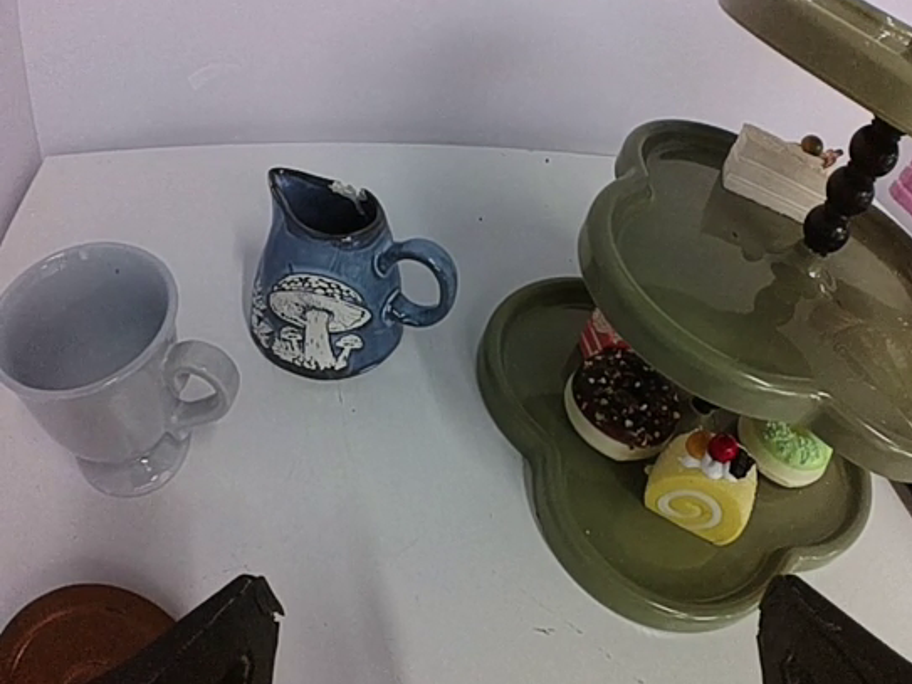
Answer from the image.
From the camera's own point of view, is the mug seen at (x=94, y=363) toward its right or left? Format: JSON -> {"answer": "left"}
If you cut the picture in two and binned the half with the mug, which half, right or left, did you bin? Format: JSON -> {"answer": "left"}
